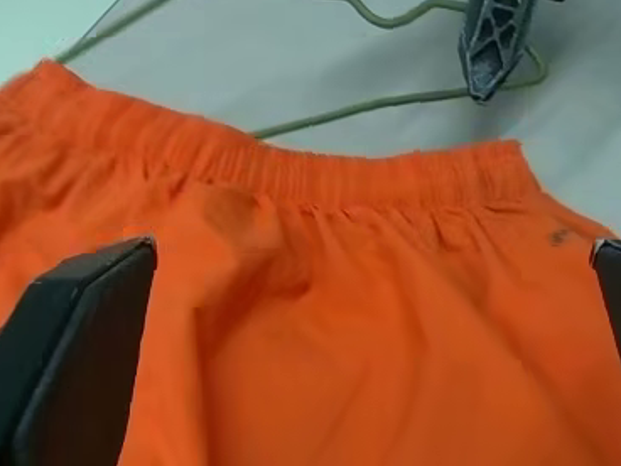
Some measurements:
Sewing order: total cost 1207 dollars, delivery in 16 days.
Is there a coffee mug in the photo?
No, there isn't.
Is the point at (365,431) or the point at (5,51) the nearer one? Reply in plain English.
When the point at (365,431) and the point at (5,51) are compared by distance to the camera, the closer is the point at (365,431).
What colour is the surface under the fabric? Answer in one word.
Grey
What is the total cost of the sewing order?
The total cost of the sewing order is 1207 dollars.
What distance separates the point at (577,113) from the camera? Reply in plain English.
Measured from the camera, the point at (577,113) is 32.0 centimetres away.
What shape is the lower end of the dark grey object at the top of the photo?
It tapers to a blunt point.
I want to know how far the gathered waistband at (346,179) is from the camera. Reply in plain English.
From the lens, the gathered waistband at (346,179) is about 28.8 centimetres away.
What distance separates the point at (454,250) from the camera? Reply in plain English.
Looking through the camera, the point at (454,250) is about 25.8 centimetres away.
